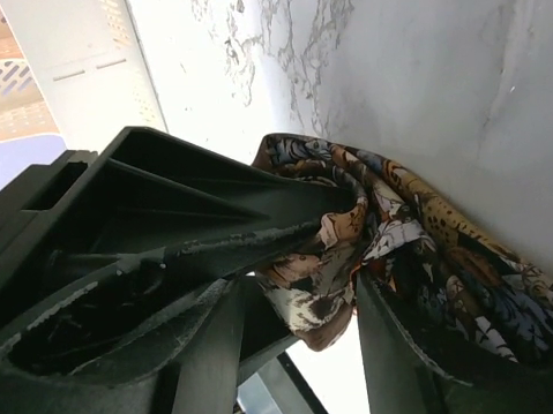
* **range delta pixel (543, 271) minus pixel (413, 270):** -1.0 in
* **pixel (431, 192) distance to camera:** 4.9 in
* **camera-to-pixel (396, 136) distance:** 5.3 in
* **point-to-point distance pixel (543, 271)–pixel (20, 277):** 4.5 in
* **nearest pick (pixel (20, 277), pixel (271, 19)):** pixel (20, 277)
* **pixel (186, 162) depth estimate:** 6.0 in
